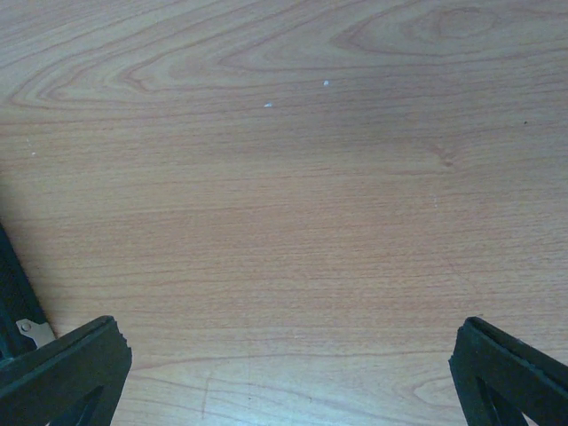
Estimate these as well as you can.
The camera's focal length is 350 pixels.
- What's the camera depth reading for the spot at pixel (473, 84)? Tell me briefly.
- Around 181 mm.
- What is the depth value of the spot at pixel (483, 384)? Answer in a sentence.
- The camera is 80 mm from the spot at pixel (483, 384).
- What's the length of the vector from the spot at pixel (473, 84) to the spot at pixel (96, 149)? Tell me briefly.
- Estimated: 234 mm.
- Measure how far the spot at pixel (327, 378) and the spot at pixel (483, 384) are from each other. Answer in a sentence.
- The distance is about 120 mm.
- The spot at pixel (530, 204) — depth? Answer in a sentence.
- I'd estimate 171 mm.
